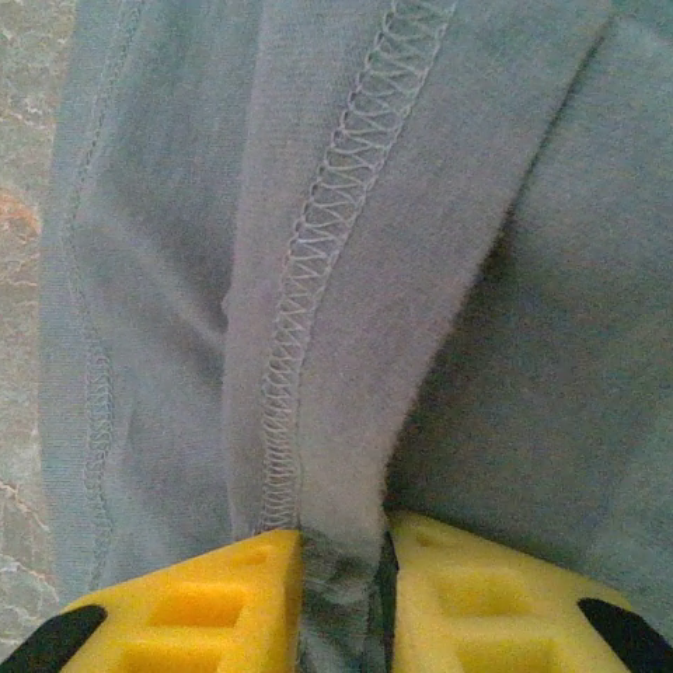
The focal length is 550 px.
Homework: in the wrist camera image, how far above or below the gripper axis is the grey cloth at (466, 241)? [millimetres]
up: 54 mm

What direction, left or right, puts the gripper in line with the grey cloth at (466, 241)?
right

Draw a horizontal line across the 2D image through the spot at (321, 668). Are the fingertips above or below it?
above

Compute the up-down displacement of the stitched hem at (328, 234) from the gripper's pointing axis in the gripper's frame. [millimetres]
up: 54 mm

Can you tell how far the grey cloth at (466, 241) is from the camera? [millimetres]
65 mm

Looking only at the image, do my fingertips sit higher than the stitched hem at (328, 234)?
no

